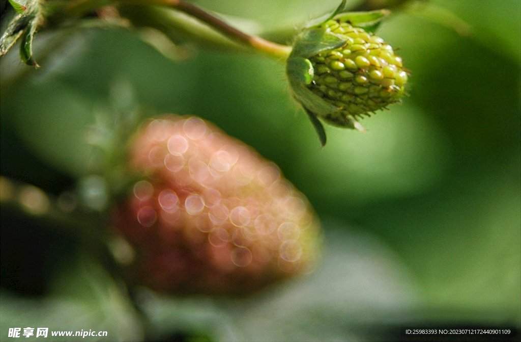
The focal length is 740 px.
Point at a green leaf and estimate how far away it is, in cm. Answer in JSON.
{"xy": [364, 19], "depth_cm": 9.6}
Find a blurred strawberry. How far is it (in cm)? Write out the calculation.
Location: (211, 212)
Edge pixels: (130, 162), (305, 270)
Size in the image = sqrt((305 - 130)^2 + (270 - 162)^2) = 206 px
True size ≈ 3.5 cm
Distance = focal length * true size / size in the image = 740 * 3.5 / 206 = 12.6 cm
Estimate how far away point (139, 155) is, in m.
0.12
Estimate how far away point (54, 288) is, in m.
0.13
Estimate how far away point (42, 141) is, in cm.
14.5
